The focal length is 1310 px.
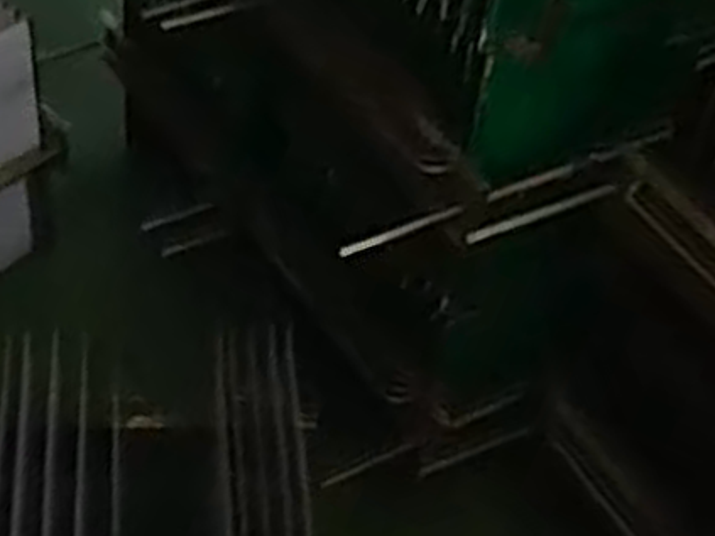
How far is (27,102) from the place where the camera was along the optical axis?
1.776 metres

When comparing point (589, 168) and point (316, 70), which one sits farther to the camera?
point (316, 70)

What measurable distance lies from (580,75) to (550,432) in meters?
0.401

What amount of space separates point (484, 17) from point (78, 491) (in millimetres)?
577

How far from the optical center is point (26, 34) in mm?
1695

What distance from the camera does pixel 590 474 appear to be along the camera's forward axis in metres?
1.481

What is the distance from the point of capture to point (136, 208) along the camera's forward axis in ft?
6.808

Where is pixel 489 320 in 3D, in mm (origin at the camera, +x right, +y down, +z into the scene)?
(146, 59, 1528)

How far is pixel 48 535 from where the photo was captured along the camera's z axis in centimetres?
116.6

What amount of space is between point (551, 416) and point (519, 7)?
20.11 inches

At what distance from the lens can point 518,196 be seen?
1313 millimetres

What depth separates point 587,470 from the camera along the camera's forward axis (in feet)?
4.870

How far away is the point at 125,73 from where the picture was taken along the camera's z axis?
2.054 metres

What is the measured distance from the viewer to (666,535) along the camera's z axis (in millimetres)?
1416

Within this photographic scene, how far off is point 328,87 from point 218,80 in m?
0.342

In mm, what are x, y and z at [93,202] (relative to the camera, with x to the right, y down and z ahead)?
(-440, -110, 2140)

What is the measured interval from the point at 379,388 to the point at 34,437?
476 mm

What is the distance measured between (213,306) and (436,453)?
0.358 metres

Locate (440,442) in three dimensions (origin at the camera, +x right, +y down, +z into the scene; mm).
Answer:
(93, 202, 1560)
